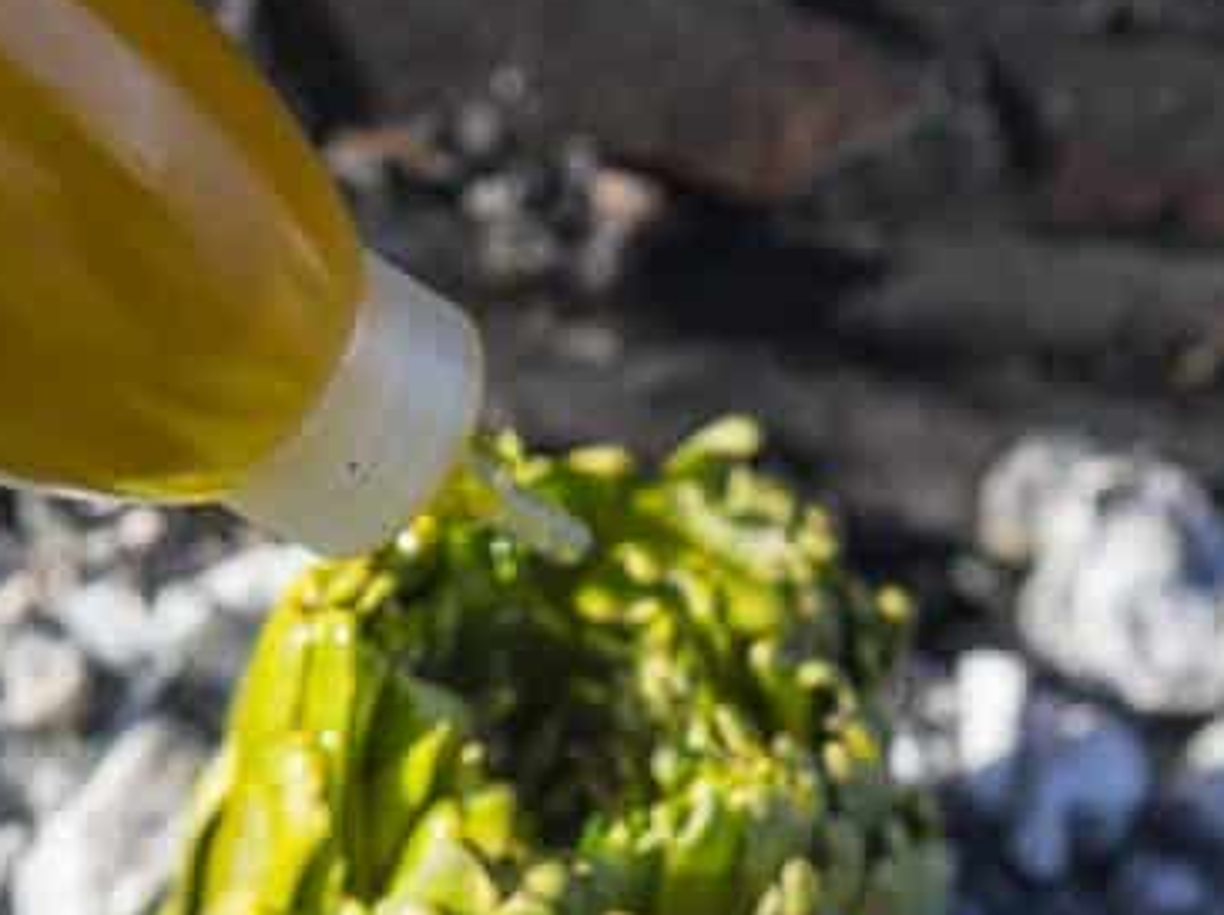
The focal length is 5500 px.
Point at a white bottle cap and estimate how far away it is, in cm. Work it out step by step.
Position in the image: (373, 423)
Edges: (300, 544), (451, 303)
Size in pixels = sqrt((451 - 300)**2 + (544 - 303)**2) = 284 px
Actual size ~ 3.0 cm
Distance from the camera = focal length * actual size / size in pixels = 5500 * 3.0 / 284 = 58.1 cm
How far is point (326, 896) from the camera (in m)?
0.62
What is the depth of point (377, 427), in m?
0.57
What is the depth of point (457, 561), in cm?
63.9
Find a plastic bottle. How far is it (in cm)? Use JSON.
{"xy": [65, 206], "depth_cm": 53.8}
